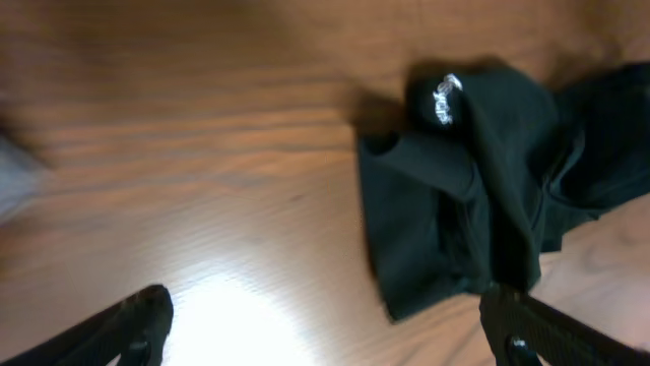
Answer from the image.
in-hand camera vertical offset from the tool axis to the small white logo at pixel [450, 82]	0.033 meters up.
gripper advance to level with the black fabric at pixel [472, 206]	0.157 meters.
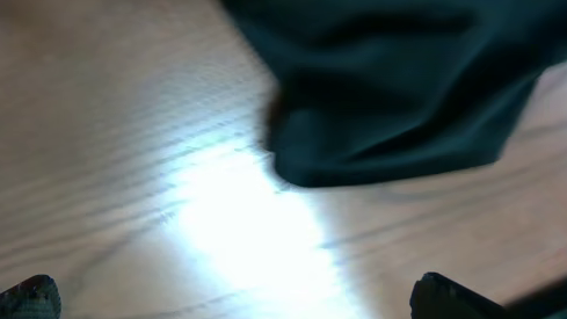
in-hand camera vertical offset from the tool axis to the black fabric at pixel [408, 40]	0.042 meters up.
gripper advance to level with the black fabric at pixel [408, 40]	0.138 meters.
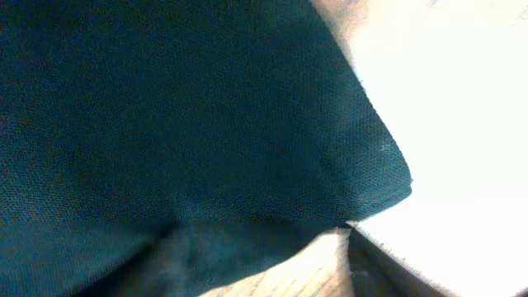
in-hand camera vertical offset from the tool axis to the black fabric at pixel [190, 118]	0.046 meters up.
